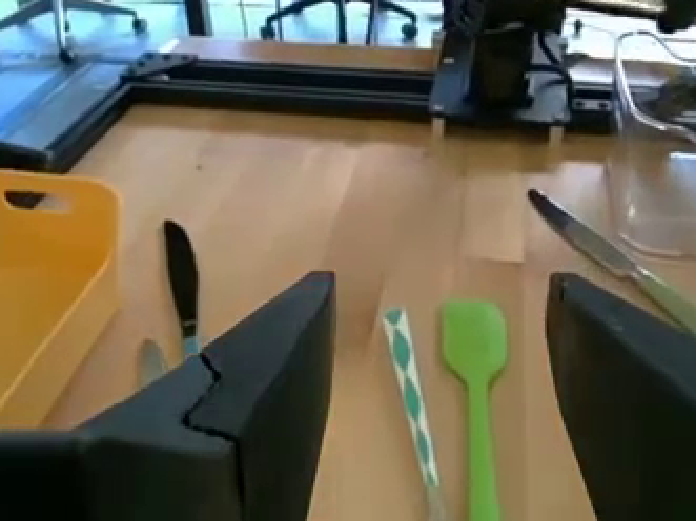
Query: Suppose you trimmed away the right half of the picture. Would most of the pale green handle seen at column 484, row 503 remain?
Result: No.
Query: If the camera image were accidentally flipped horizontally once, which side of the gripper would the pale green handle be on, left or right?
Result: Left.
